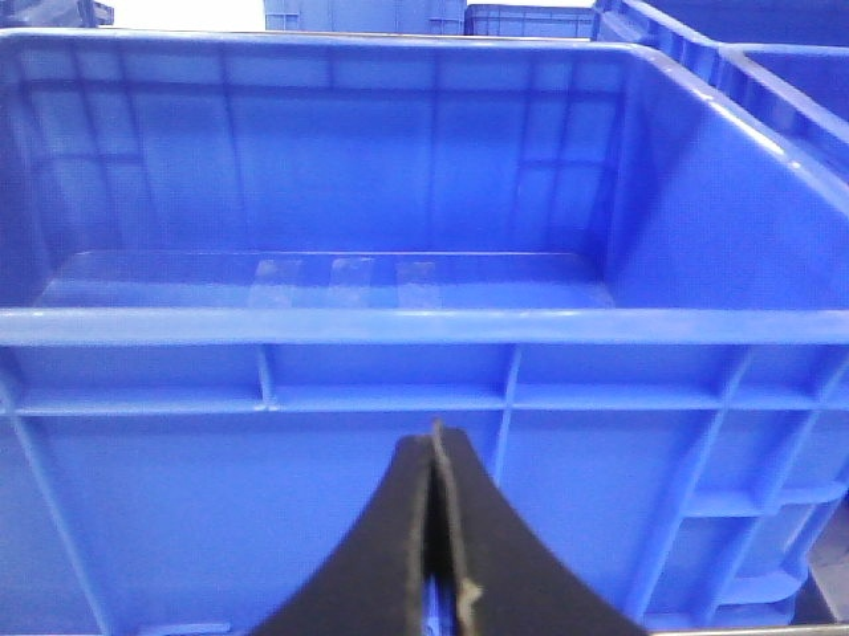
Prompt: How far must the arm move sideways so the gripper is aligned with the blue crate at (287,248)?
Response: 0.102 metres to the left

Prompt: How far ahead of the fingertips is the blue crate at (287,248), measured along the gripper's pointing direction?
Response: ~0.372 metres

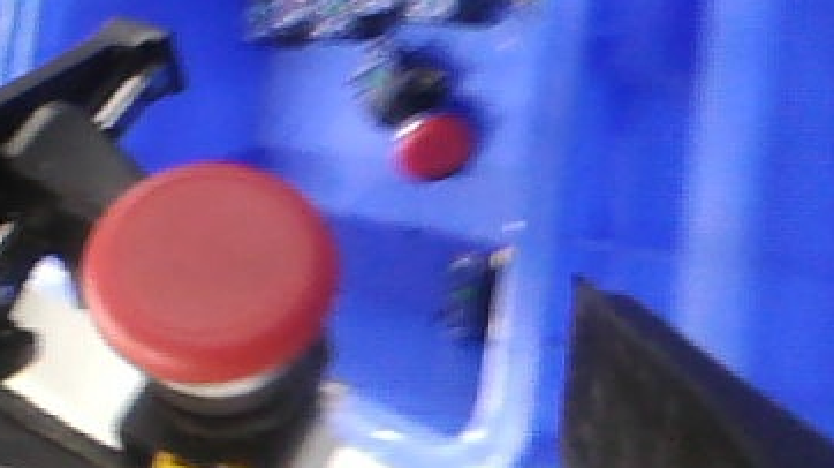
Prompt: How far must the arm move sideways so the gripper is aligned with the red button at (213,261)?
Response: 0.006 metres to the left

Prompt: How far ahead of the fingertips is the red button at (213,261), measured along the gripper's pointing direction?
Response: ~0.049 metres

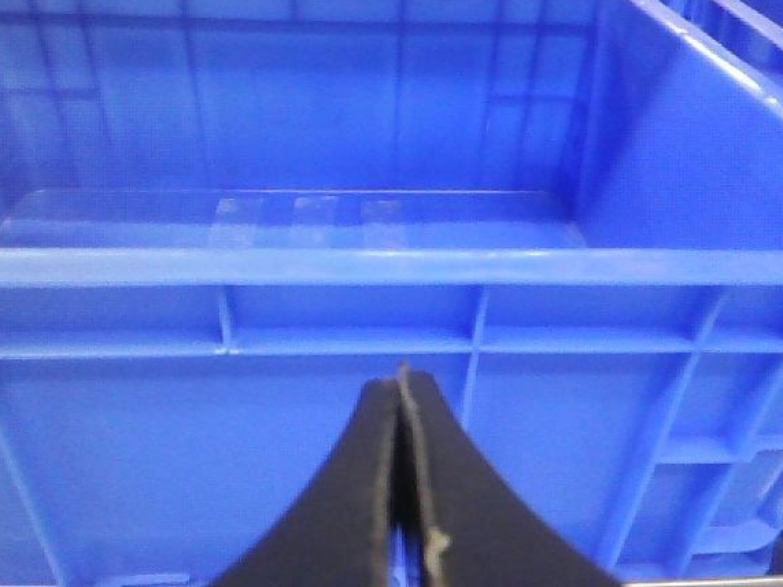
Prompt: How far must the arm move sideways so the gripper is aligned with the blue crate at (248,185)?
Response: 0.102 metres to the left

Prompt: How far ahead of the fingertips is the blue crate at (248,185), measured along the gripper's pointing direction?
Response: ~0.374 metres

